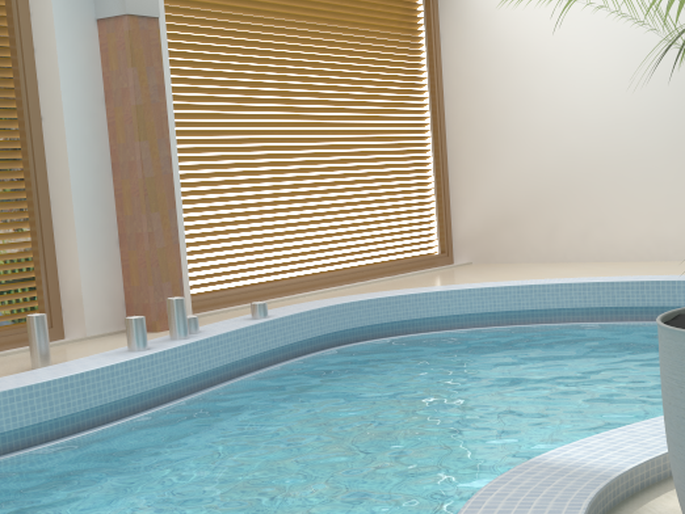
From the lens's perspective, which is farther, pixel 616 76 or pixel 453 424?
pixel 616 76

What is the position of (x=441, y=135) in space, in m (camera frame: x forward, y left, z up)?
(12.49, -1.06, 1.29)

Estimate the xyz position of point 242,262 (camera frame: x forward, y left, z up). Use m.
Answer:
(10.27, 0.87, -0.06)

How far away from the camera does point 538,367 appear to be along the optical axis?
723cm

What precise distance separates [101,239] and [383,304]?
2147 millimetres

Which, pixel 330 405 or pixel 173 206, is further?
pixel 173 206

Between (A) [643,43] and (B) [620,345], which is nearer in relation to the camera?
(B) [620,345]

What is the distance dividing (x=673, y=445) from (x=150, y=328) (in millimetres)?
6289

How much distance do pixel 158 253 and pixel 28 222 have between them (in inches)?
36.4

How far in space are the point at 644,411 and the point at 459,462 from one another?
1253mm

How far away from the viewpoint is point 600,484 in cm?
328

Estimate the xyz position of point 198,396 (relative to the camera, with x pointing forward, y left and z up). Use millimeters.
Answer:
(7131, 868, -851)

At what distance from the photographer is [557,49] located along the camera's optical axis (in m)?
11.7

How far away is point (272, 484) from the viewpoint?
4898 millimetres

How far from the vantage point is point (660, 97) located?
11.1 metres

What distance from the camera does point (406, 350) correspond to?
8.36 meters

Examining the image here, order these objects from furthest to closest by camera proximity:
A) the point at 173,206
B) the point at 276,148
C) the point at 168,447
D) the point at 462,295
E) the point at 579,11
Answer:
the point at 579,11
the point at 276,148
the point at 462,295
the point at 173,206
the point at 168,447

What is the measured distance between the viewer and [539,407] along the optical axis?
6.04 metres

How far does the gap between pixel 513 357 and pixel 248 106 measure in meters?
3.83

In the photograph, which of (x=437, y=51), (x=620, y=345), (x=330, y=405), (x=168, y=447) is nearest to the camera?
(x=168, y=447)

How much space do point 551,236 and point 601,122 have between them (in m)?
1.28

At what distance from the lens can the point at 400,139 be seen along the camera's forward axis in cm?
1235

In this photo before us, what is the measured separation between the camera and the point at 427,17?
40.7 feet
